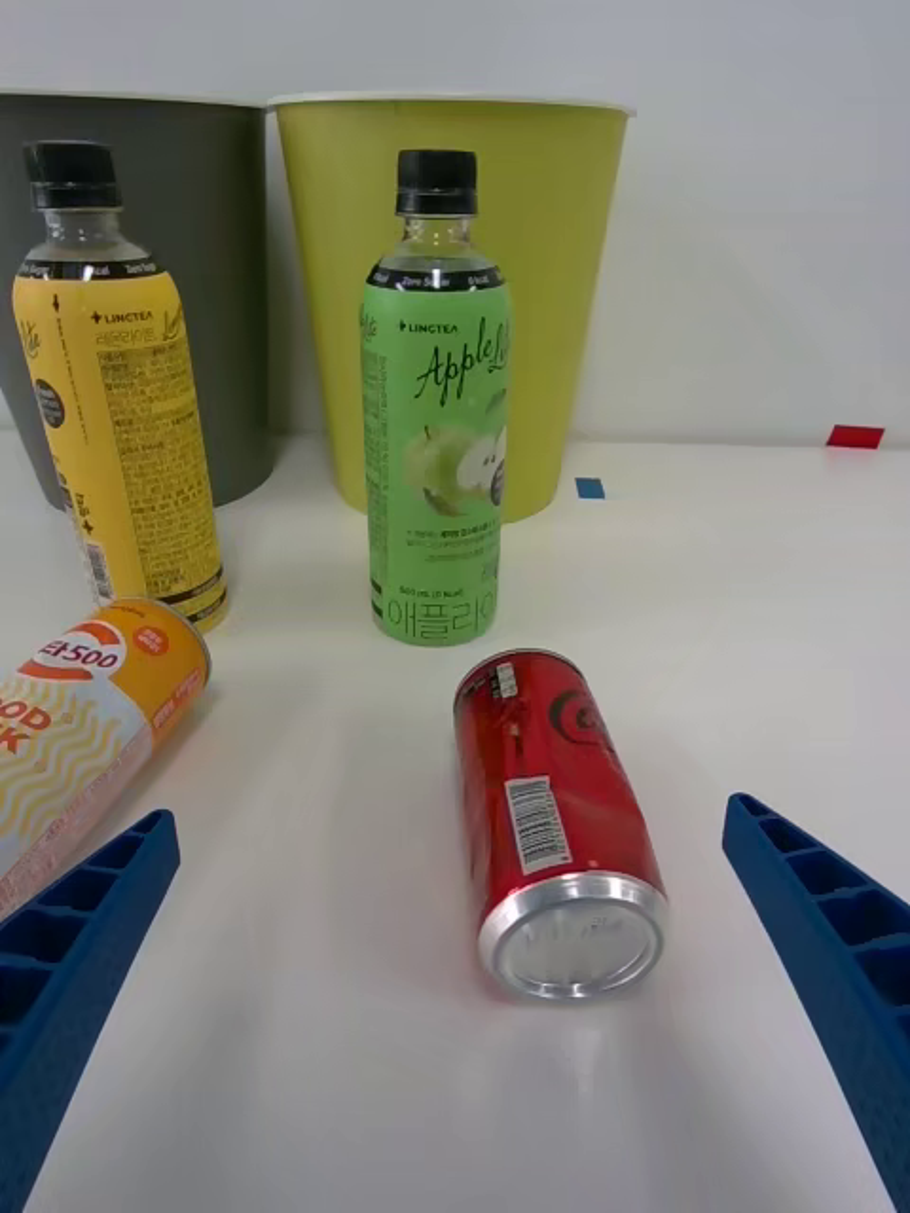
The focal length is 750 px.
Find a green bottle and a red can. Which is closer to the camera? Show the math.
Green bottle: pixel (435, 330), depth ≈ 28.2 cm
Red can: pixel (564, 869), depth ≈ 18.1 cm
Compare the depths: 18.1 < 28.2
Closer: red can
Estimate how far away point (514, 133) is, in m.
0.34
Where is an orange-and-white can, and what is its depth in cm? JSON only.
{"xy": [74, 726], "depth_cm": 23.9}
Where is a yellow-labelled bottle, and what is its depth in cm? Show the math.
Location: (105, 347)
Edges: (38, 406), (190, 368)
Size in pixels = √((190 - 38)² + (406 - 368)²) = 157 px
Real size ≈ 6.2 cm
Distance = focal length · real size / size in pixels = 750 · 6.2 / 157 = 29.6 cm
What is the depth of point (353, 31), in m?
0.47
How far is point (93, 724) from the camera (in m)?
0.24
